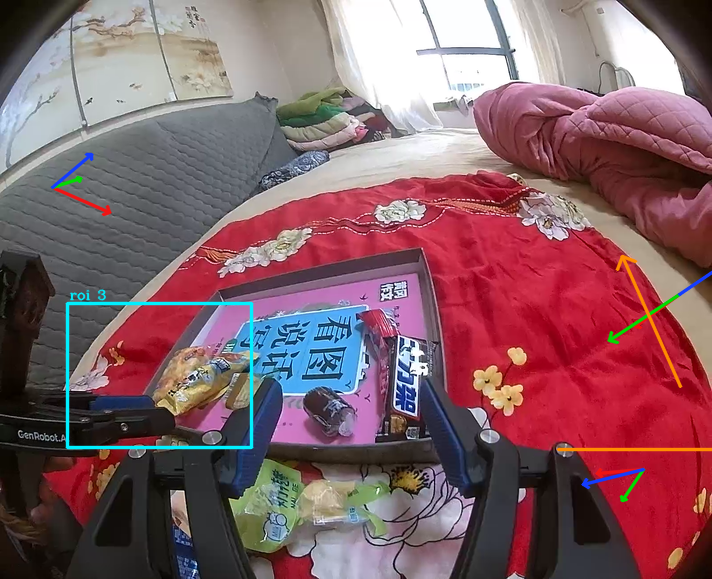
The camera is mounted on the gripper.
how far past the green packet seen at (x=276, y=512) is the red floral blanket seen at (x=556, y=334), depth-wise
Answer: about 0.077 m
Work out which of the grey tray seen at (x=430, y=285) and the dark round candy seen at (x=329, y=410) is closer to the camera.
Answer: the dark round candy
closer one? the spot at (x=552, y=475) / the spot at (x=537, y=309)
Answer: the spot at (x=552, y=475)
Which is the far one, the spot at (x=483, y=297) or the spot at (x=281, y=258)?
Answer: the spot at (x=281, y=258)
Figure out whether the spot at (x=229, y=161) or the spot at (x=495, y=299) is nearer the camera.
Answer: the spot at (x=495, y=299)
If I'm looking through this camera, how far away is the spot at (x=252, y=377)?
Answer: about 0.217 m
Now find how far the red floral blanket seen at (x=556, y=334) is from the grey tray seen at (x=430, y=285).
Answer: about 0.130 m
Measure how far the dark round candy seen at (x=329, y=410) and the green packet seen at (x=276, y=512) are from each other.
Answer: about 0.077 m
